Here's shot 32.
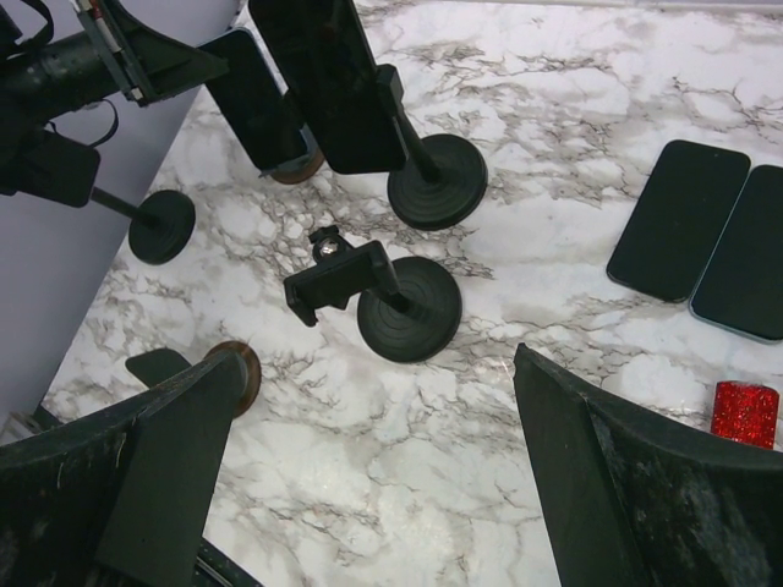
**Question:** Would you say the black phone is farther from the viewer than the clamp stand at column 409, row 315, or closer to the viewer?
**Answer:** closer

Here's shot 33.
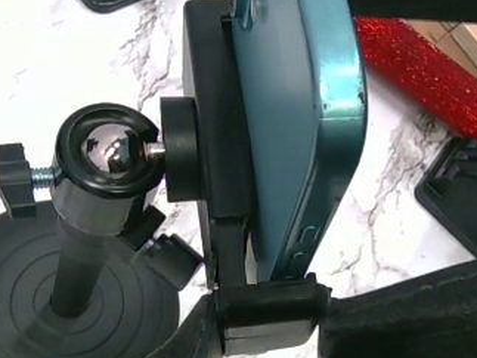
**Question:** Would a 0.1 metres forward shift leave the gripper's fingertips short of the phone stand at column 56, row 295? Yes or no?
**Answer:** no

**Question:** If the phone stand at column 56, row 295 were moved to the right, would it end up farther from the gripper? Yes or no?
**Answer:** no

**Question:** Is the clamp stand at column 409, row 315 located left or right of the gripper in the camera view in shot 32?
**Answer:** right

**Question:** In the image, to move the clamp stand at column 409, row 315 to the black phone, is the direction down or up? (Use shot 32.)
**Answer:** up

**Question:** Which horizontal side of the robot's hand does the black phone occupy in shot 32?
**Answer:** left

